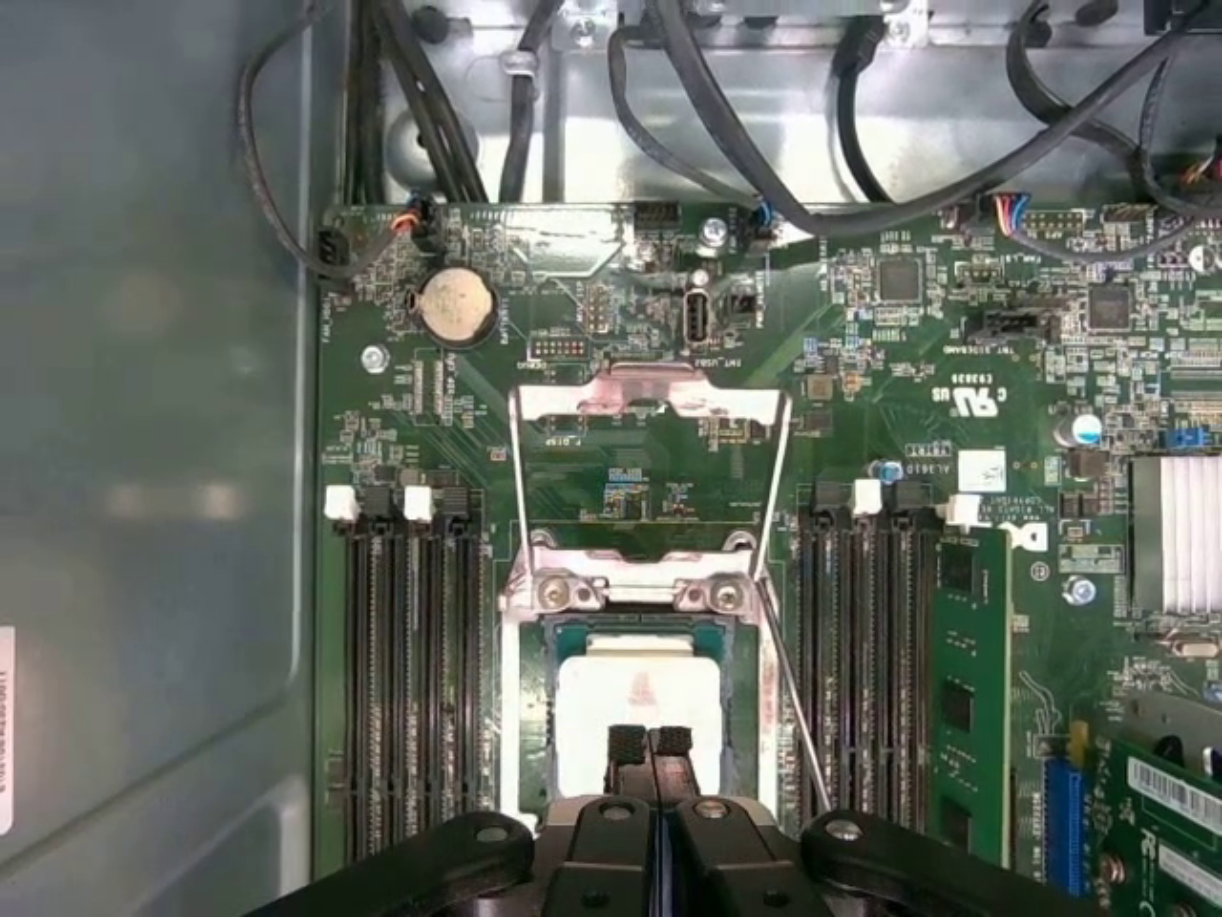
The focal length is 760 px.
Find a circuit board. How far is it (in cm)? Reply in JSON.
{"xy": [948, 363], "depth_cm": 20.9}
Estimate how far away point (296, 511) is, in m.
0.204
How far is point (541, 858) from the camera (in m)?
0.104
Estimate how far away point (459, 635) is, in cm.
20.6
